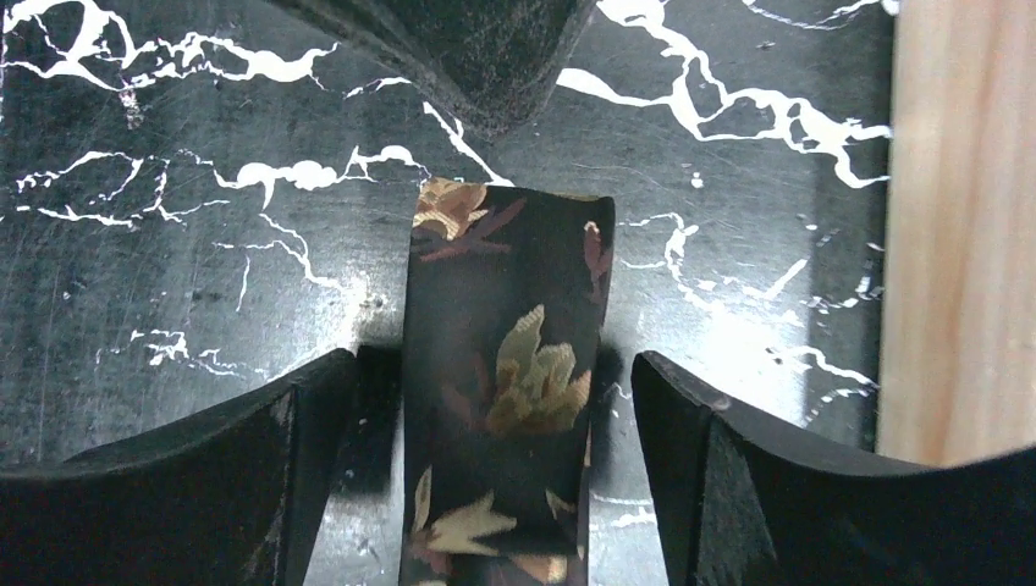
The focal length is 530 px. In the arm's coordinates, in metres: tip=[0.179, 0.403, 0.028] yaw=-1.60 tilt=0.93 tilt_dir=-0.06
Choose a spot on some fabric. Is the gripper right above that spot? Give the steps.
Fabric: at (508, 271)
Where the gripper would land: (491, 360)
Offset right in the image ≈ 0.004 m
Offset up in the image ≈ 0.021 m
Image right, in the arm's axes = (cos(yaw), sin(yaw)) = (cos(-1.60), sin(-1.60)) = (-0.029, -1.000)
Image up, in the arm's axes = (-sin(yaw), cos(yaw)) = (1.000, -0.029)
Move = offset right × image right + offset up × image up = 0.004 × (-0.029, -1.000) + 0.021 × (1.000, -0.029) = (0.021, -0.005) m
Goal = tip + move = (0.179, 0.403) + (0.021, -0.005) = (0.200, 0.398) m
Length of the move = √(0.021² + (-0.005)²) = 0.022 m
Lined up (within 0.02 m)? 0.022 ≥ 0.02, so no
